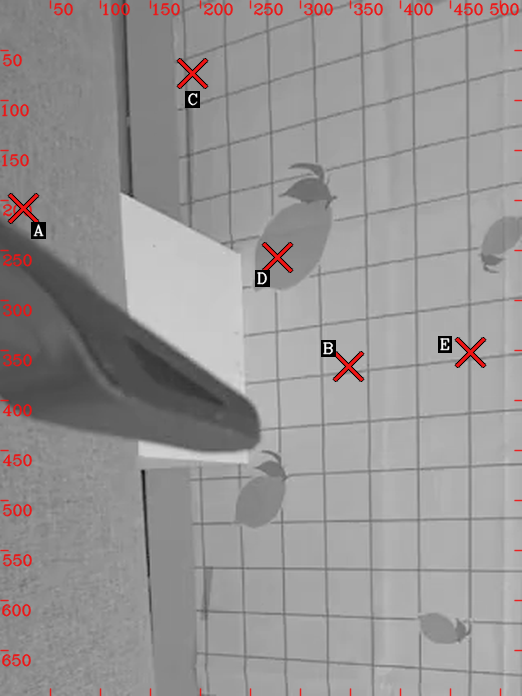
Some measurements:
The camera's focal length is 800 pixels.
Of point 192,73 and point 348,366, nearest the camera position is point 348,366.
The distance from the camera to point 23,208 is 13 inches.
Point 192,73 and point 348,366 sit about 15 inches from each other.
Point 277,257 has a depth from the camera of 35 inches.
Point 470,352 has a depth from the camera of 30 inches.
